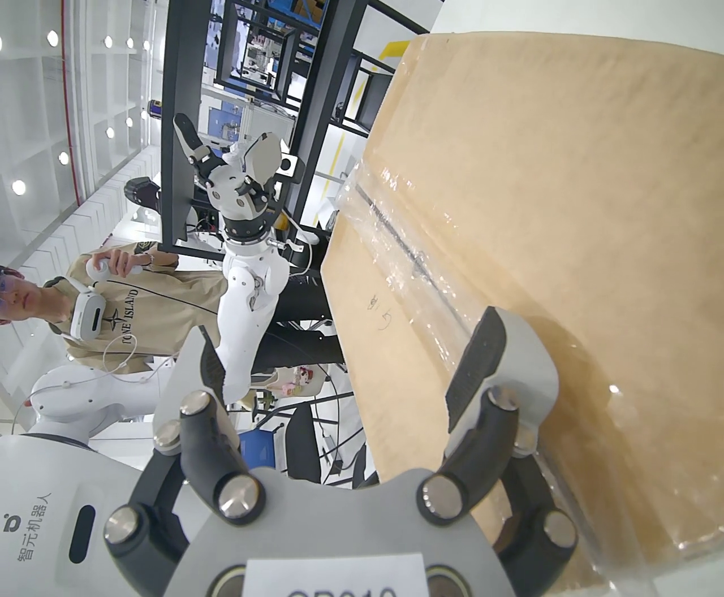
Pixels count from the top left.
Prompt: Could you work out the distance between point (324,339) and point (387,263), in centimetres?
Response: 86.8 cm

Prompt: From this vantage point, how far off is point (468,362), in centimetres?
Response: 9.1 cm

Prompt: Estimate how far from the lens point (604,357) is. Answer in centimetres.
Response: 8.4 cm

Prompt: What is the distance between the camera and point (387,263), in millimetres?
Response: 211 mm

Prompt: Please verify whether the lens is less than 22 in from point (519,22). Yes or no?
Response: yes

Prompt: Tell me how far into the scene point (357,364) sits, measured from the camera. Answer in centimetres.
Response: 23.1 cm

